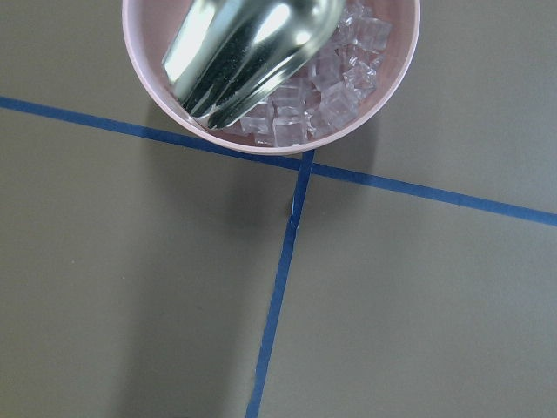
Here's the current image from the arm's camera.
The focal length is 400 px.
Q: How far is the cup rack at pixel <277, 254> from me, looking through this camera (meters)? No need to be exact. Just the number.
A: Cup rack not visible
